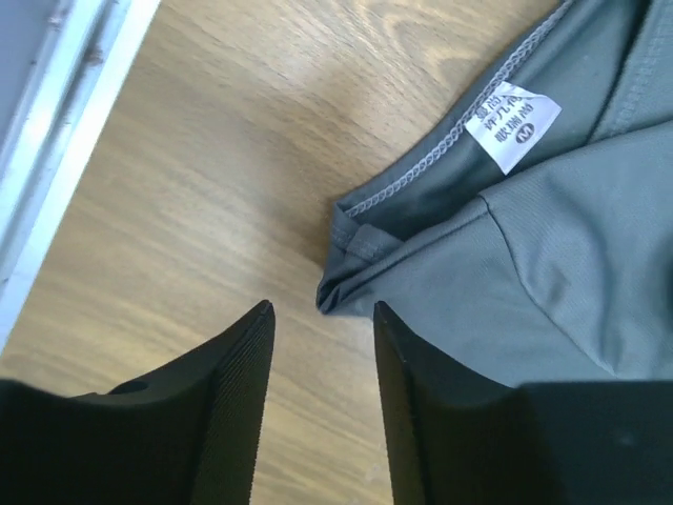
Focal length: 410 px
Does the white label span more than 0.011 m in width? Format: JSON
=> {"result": true}
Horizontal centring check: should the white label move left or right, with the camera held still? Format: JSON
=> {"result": "left"}
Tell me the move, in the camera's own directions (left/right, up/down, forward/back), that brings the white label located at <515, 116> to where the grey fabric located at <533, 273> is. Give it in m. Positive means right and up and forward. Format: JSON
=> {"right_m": 0.02, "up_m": -0.06, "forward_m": 0.03}
